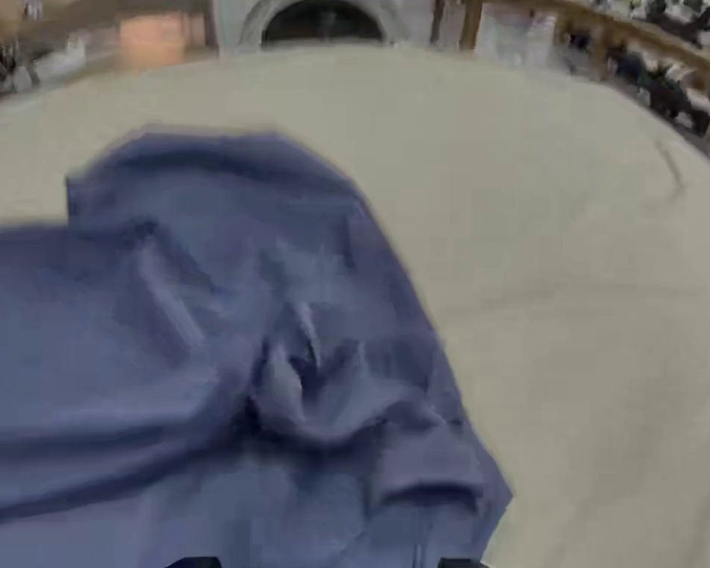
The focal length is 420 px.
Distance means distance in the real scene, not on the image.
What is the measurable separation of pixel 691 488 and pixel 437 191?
24.8cm

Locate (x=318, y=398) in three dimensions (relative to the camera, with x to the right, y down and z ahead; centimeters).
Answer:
(-1.4, 4.4, 15.9)

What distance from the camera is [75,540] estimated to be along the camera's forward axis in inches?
4.60

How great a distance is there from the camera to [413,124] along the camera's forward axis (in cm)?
40.3

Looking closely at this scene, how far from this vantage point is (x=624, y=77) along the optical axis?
12.412 ft

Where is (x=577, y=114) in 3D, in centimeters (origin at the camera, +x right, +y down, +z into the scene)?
(30.2, -24.6, 51.4)

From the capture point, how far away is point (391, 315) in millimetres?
199

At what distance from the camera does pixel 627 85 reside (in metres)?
3.63

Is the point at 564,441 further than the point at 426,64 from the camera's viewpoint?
No

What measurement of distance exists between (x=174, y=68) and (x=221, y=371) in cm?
67.2

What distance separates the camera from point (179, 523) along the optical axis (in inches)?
4.22

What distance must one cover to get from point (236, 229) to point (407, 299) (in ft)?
0.32

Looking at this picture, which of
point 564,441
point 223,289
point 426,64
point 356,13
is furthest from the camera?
point 356,13

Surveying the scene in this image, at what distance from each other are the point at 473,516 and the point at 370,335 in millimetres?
94

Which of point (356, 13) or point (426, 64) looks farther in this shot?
point (356, 13)

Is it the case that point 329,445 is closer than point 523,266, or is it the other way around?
point 329,445

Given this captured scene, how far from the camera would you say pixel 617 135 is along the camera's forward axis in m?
0.48

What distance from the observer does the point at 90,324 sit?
18.9cm

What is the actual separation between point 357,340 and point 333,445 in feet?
0.20

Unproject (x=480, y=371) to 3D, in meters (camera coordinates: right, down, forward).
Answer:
(0.059, 0.039, 0.190)

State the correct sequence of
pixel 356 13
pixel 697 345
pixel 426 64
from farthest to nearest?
pixel 356 13 → pixel 426 64 → pixel 697 345

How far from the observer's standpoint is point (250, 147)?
0.25 m

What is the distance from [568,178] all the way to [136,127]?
1.432 ft
